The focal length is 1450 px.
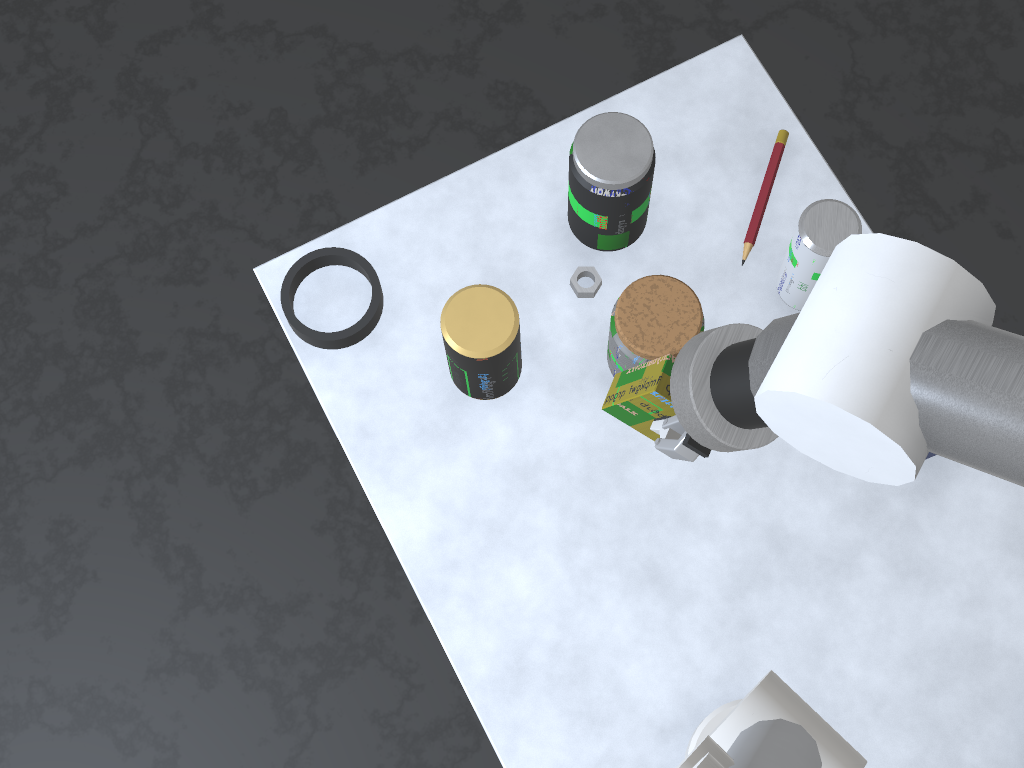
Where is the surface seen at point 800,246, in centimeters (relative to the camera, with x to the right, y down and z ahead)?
(24.3, -11.6, 122.5)

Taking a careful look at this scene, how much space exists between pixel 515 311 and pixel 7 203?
146.9 centimetres

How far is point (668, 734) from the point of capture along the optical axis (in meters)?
1.217

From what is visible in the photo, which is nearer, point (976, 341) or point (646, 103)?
point (976, 341)

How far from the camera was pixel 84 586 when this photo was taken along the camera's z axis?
2.192m

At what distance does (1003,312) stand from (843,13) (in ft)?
1.922

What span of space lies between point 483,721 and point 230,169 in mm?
1414

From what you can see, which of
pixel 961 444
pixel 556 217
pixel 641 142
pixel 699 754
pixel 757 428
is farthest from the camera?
pixel 556 217

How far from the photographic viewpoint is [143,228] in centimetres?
237.6

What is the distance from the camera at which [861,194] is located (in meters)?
2.362

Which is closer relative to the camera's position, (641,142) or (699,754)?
(699,754)

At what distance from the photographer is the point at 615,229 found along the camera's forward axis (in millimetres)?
1303

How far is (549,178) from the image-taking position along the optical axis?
1.381 m

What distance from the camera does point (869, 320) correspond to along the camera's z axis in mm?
772

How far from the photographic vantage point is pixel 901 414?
0.760 m

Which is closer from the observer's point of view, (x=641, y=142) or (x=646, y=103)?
(x=641, y=142)

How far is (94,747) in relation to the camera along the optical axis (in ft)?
6.945

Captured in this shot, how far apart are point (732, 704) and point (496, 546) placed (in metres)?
0.242

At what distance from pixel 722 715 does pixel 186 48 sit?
1707mm

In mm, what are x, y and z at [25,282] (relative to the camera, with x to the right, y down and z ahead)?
(-787, -164, 2351)

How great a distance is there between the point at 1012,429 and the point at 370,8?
194.9cm

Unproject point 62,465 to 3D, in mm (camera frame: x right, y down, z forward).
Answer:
(-697, 126, 2253)

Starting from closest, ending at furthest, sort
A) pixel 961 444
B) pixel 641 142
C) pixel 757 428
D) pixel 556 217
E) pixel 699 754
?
pixel 961 444 < pixel 699 754 < pixel 757 428 < pixel 641 142 < pixel 556 217
